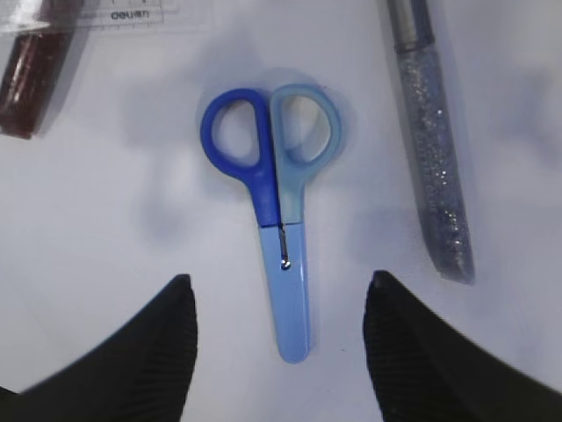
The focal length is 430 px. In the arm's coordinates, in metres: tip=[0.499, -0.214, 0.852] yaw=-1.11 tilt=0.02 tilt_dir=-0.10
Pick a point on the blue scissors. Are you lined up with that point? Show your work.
Blue scissors: pixel (277, 211)
Spot straight below the gripper: (274, 204)
Offset right in the image ≈ 0.001 m
Offset up in the image ≈ -0.003 m
Image right, in the arm's axes = (cos(yaw), sin(yaw)) = (cos(-1.11), sin(-1.11)) = (0.445, -0.896)
Image up, in the arm's axes = (-sin(yaw), cos(yaw)) = (0.896, 0.445)
Move = offset right × image right + offset up × image up = 0.001 × (0.445, -0.896) + (-0.003) × (0.896, 0.445) = (-0.002, -0.002) m
Target = tip + move = (0.499, -0.214) + (-0.002, -0.002) = (0.497, -0.216) m
Distance to move = √((-0.002)² + (-0.002)²) = 0.003 m
Lined up (within 0.02 m)? 0.003 < 0.02, so yes
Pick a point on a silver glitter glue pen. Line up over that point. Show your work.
Silver glitter glue pen: pixel (432, 141)
Spot straight below the gripper: (274, 204)
Offset right in the image ≈ 0.059 m
Offset up in the image ≈ 0.027 m
Image right, in the arm's axes = (cos(yaw), sin(yaw)) = (cos(-1.11), sin(-1.11)) = (0.445, -0.896)
Image up, in the arm's axes = (-sin(yaw), cos(yaw)) = (0.896, 0.445)
Move = offset right × image right + offset up × image up = 0.059 × (0.445, -0.896) + 0.027 × (0.896, 0.445) = (0.050, -0.041) m
Target = tip + move = (0.499, -0.214) + (0.050, -0.041) = (0.549, -0.255) m
Distance to move = √(0.050² + (-0.041)²) = 0.065 m
Lined up before moving (within 0.02 m)? 0.065 ≥ 0.02, so no
